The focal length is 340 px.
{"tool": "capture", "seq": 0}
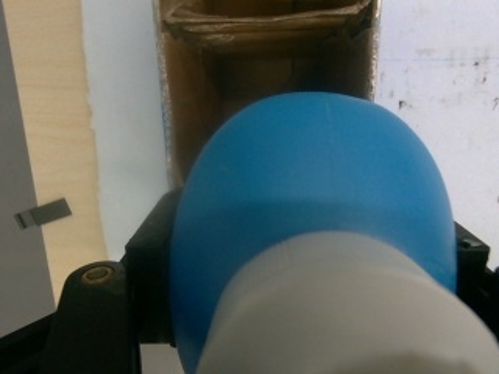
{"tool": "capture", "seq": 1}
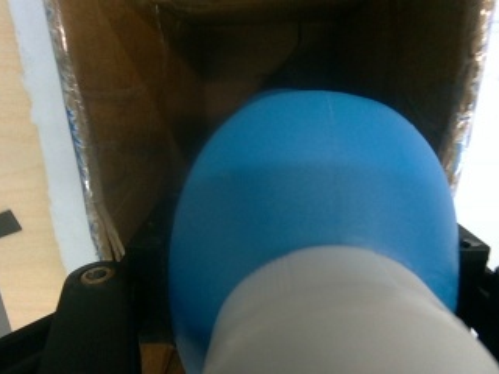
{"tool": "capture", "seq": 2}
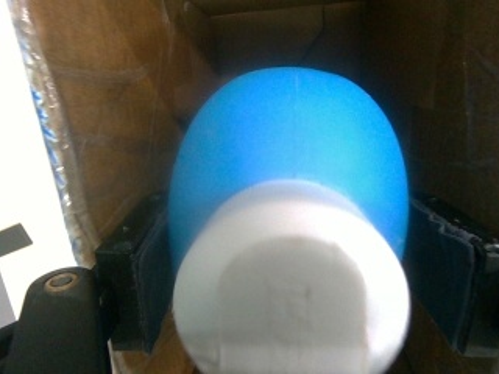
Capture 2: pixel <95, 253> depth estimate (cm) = 7
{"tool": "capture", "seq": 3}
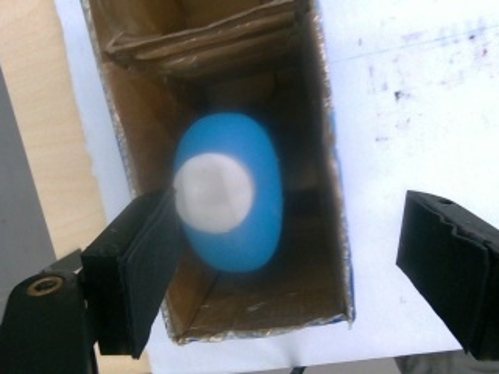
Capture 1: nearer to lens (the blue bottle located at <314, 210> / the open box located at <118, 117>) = blue bottle
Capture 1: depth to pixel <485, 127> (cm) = 25
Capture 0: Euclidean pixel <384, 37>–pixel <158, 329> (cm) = 32
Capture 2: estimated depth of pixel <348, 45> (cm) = 21
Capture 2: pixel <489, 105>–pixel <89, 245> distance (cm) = 10
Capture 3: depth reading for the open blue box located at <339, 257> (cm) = 17
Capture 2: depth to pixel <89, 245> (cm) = 7
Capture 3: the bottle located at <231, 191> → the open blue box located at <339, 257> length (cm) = 7
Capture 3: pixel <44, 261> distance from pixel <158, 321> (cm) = 93
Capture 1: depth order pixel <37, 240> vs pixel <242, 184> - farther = pixel <37, 240>
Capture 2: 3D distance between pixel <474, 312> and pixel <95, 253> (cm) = 8
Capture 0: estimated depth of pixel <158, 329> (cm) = 9
